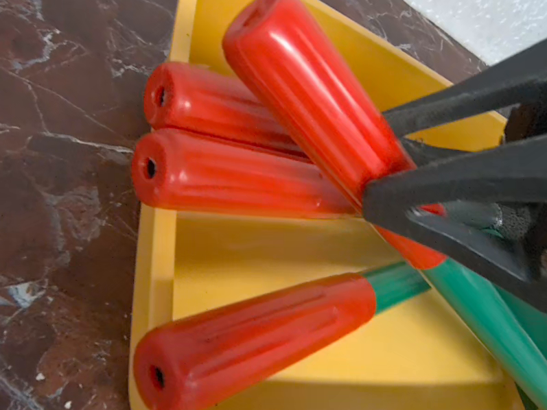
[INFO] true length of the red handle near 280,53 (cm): 6
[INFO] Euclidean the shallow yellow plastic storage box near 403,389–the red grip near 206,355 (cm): 21
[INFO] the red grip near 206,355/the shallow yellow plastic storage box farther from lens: shallow yellow plastic storage box
